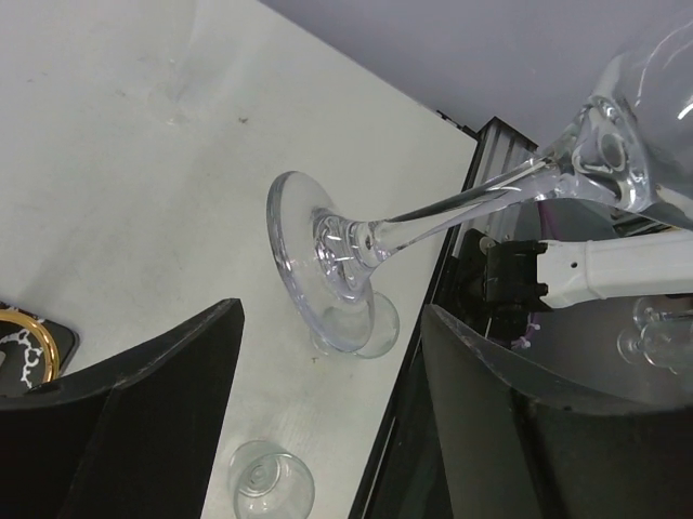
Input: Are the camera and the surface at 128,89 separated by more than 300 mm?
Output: Yes
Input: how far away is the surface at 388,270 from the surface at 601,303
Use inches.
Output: Approximately 15 in
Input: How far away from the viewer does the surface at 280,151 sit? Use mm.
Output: Approximately 547 mm
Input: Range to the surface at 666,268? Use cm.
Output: Approximately 37 cm
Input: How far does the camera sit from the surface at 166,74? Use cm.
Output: Approximately 52 cm
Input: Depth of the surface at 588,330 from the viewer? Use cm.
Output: Approximately 65 cm
